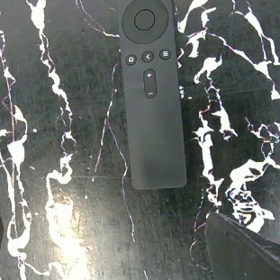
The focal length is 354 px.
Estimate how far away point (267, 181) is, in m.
0.24
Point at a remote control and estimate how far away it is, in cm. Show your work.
Pixel: (150, 84)
Endpoints: (124, 81), (176, 76)
Size in the image = sqrt((176 - 124)^2 + (81 - 76)^2) = 52 px
Actual size: about 3.6 cm
Distance from the camera = focal length * actual size / size in the image = 354 * 3.6 / 52 = 24.5 cm
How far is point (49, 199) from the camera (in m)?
0.28
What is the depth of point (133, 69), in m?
0.24
